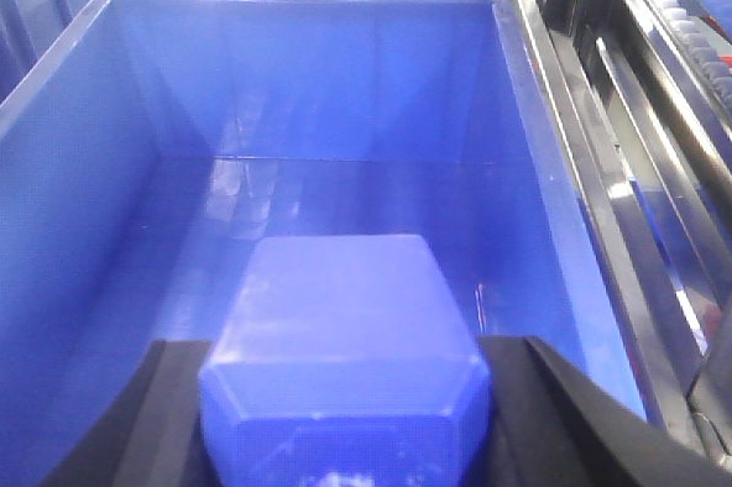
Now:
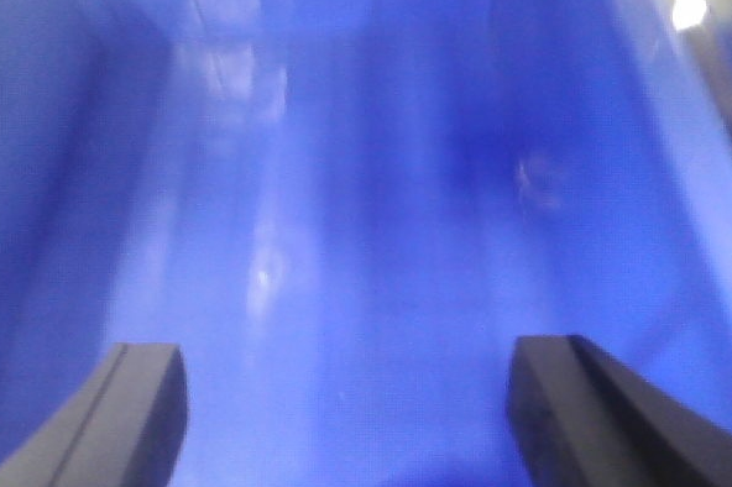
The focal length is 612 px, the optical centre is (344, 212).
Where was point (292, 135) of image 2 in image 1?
[303, 233]
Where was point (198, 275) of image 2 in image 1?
[221, 331]
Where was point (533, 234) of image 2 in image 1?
[485, 320]
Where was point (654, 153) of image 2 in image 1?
[550, 242]
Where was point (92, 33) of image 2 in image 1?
[154, 145]
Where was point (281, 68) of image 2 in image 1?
[299, 183]
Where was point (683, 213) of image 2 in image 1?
[562, 275]
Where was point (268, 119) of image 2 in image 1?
[286, 220]
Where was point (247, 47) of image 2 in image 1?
[274, 165]
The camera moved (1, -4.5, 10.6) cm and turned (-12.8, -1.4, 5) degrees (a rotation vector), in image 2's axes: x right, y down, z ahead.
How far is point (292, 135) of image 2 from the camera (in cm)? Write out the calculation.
Same point in image 1: (303, 233)
Lens distortion: small
Without the rotation = (303, 233) rotated by (12.8, 1.4, -5) degrees = (313, 98)
Parallax in y = 98 - 135 = -37 px
Pixels from centre = 98 - 212 = -114 px
Depth = (focal length * move down - pixels from centre * move ahead) / parallax = (612 * (-4.5) - (-114) * 10.6) / (-37) = (-2754 - (-1208.4)) / (-37) = -1545.6 / (-37) = 41.8 cm
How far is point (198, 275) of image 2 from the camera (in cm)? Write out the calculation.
Same point in image 1: (221, 331)
Lens distortion: small
Without the rotation = (221, 331) rotated by (12.8, 1.4, -5) degrees = (243, 202)
Parallax in y = 202 - 275 = -73 px
Pixels from centre = 202 - 212 = -10 px
Depth = (focal length * move down - pixels from centre * move ahead) / parallax = (612 * (-4.5) - (-10) * 10.6) / (-73) = (-2754 - (-106)) / (-73) = -2648 / (-73) = 36.3 cm
